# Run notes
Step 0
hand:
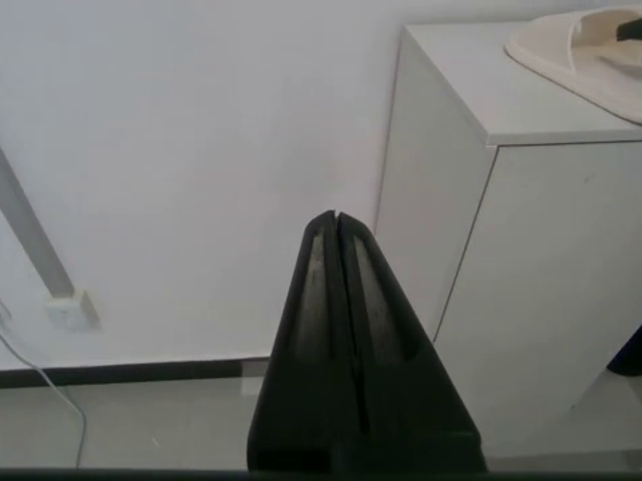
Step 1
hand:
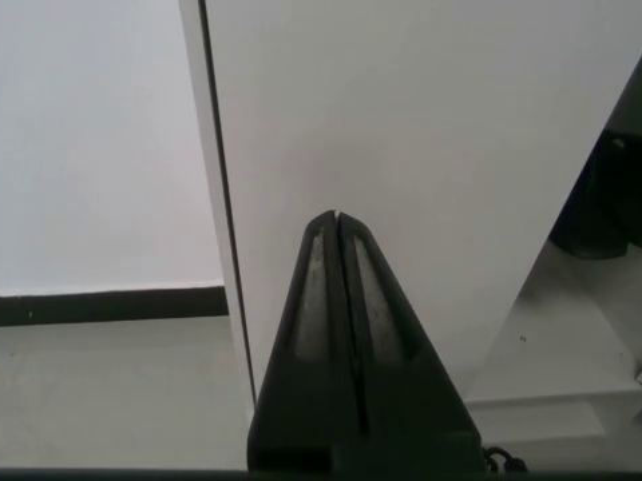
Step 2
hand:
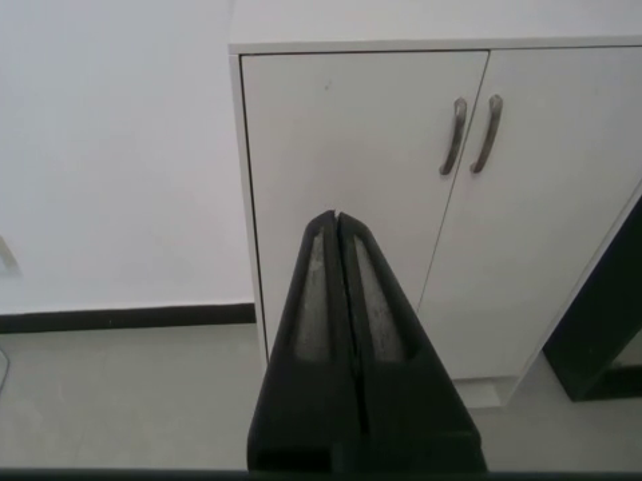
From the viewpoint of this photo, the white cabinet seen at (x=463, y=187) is 55.9 cm away.
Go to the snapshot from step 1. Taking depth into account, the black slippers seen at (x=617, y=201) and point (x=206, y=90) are 42.5 cm apart.
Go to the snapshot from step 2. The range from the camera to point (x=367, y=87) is 45.2 cm.
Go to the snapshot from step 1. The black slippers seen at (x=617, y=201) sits 45.5 cm from the camera.
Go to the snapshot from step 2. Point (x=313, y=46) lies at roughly 41.3 cm from the camera.
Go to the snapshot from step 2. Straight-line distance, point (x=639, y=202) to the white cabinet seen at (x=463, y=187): 44.8 cm.
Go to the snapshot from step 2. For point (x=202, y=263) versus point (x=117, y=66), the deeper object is point (x=202, y=263).
